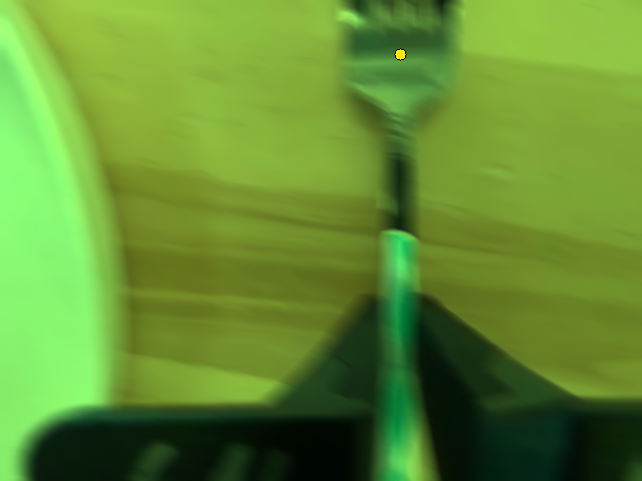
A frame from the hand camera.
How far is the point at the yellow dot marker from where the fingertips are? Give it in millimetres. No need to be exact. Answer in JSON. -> {"result_mm": 61}
